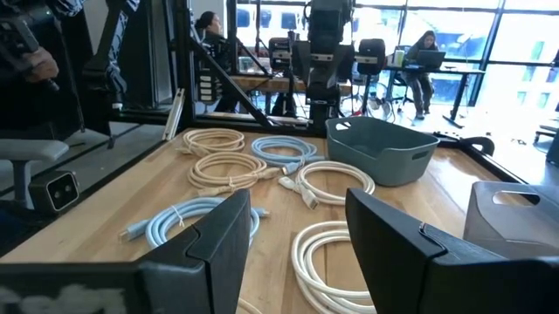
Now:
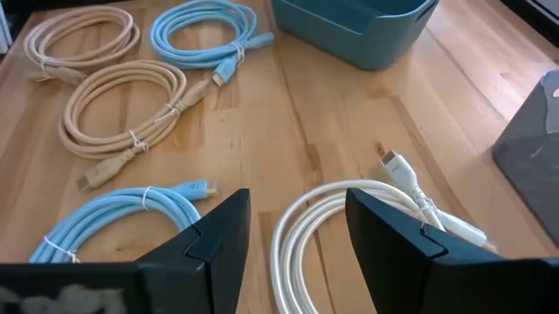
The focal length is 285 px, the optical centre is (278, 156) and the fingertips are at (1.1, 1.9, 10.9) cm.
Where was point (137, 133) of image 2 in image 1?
[232, 179]
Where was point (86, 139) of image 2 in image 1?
[202, 175]
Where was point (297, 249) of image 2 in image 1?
[310, 248]
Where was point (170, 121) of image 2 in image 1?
[252, 181]
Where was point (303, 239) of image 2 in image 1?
[315, 245]
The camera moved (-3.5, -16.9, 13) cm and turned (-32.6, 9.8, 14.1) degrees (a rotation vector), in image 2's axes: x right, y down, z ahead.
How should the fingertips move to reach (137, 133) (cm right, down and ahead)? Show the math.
Match in image 1: (232, 179)
Lens distortion: small
Without the rotation = (232, 179) rotated by (32.6, -9.8, -14.1) degrees = (156, 23)
Shift in y = 23 - 133 = -110 px
Pixels from centre = 23 - 156 = -133 px
Depth = (focal length * move down - pixels from centre * move ahead) / shift = (285 * (-16.9) - (-133) * 13) / (-110) = (-4816.5 - (-1729)) / (-110) = -3087.5 / (-110) = 28.1 cm
Right of the camera ≈ -14.0 cm
Down from the camera ≈ -2.4 cm
Offset = (right, down, depth) - fingertips = (-14.0, -2.4, 28.1) - (1.1, 1.9, 10.9) = (-15.1, -4.3, 17.2) cm
Between the fingers? no
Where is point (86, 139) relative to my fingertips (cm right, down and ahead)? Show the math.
Match in image 1: (202, 175)
Lens distortion: small
Without the rotation = (202, 175) rotated by (32.6, -9.8, -14.1) degrees = (119, 27)
Shift in y = 27 - 139 = -112 px
Pixels from centre = 27 - 156 = -129 px
Depth = (focal length * move down - pixels from centre * move ahead) / shift = (285 * (-16.9) - (-129) * 13) / (-112) = (-4816.5 - (-1677)) / (-112) = -3139.5 / (-112) = 28.0 cm
Right of the camera ≈ -19.2 cm
Down from the camera ≈ -1.7 cm
Offset = (right, down, depth) - fingertips = (-19.2, -1.7, 28.0) - (1.1, 1.9, 10.9) = (-20.3, -3.6, 17.1) cm
Between the fingers? no
